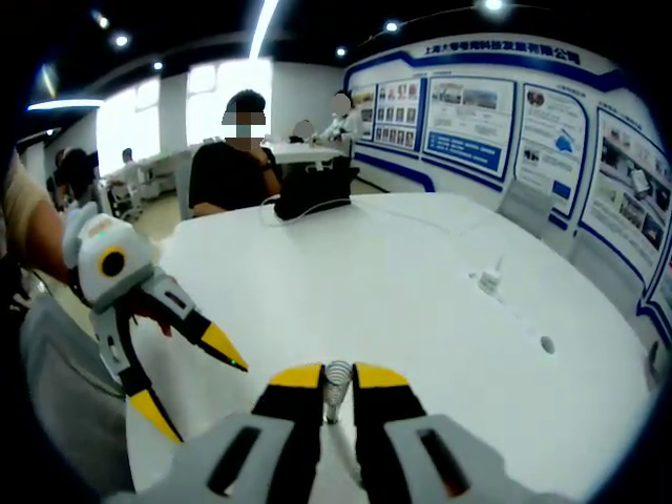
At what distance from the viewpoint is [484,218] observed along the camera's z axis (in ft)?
2.26

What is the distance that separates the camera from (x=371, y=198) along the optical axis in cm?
71.8

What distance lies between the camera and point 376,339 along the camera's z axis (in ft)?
0.85

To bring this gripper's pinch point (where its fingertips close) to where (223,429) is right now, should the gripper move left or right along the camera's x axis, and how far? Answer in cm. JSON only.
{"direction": "left", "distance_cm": 3.9}

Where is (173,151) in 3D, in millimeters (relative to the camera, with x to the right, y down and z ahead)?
(-3205, -2082, 2977)

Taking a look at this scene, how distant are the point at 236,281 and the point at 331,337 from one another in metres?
0.18

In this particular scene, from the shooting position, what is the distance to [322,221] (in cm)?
54.2

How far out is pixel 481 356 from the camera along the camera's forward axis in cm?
22.9

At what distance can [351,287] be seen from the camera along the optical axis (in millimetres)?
340

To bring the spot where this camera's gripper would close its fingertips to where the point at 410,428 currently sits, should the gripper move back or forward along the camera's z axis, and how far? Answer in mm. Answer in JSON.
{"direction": "back", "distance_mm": 77}

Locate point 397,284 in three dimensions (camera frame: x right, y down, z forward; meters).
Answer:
(0.095, 0.041, 0.353)

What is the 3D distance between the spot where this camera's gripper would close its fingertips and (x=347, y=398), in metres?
0.10

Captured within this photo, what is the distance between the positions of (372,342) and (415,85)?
3.23 m

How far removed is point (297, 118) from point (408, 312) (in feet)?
15.31

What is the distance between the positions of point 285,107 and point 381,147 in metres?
2.17

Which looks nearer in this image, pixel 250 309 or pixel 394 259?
pixel 250 309

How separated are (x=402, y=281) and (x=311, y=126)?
3464 millimetres

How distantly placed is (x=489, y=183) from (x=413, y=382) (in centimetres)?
229.7

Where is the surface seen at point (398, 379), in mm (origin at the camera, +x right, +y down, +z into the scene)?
(25, 51, 81)

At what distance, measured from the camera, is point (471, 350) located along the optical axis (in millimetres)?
239

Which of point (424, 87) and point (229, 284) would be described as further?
point (424, 87)

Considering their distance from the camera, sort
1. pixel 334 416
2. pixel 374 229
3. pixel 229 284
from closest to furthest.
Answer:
pixel 334 416, pixel 229 284, pixel 374 229

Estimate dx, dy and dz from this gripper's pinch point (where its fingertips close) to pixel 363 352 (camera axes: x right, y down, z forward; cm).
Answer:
(2.4, 4.7, 11.6)

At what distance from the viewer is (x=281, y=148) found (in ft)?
7.08

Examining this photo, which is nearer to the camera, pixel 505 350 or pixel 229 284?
pixel 505 350

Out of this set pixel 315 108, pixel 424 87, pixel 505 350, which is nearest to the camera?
pixel 505 350

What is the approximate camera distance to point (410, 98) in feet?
7.61
